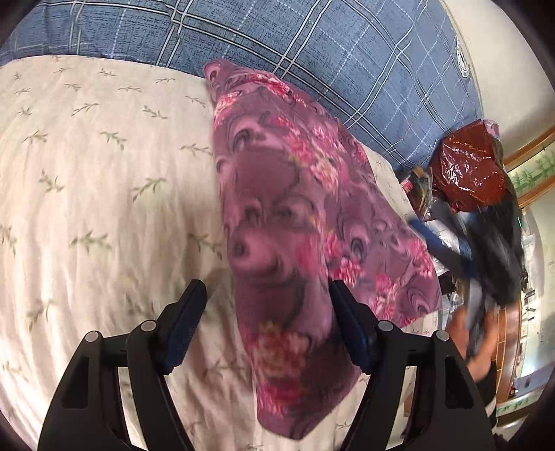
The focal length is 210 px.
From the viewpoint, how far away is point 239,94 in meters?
0.139

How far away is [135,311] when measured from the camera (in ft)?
0.285

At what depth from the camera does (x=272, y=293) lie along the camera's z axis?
0.085 meters

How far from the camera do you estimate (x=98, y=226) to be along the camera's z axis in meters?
0.090

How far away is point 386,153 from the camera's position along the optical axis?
38.8 centimetres

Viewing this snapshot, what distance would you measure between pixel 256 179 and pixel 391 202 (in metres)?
0.316

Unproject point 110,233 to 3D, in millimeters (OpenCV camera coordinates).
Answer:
(-86, 4, 93)

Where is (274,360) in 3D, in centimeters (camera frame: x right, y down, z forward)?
(0.3, 5.6, 7.8)

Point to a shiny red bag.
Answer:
(472,167)

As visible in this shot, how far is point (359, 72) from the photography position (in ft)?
0.786

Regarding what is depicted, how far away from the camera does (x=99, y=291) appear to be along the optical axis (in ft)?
0.259

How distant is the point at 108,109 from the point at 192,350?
0.611 ft

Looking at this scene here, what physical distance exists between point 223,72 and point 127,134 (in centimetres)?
11.3

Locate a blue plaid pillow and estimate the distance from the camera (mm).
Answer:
(347, 52), 214 mm

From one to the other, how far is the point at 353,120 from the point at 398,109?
0.346 ft

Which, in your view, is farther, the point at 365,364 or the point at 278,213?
the point at 278,213

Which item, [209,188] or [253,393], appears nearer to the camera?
[253,393]

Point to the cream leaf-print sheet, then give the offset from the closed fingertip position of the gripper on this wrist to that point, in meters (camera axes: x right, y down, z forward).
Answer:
[104,208], offset (-0.093, -0.045, -0.035)

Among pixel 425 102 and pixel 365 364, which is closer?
pixel 365 364

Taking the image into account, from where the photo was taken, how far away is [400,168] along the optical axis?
435 millimetres
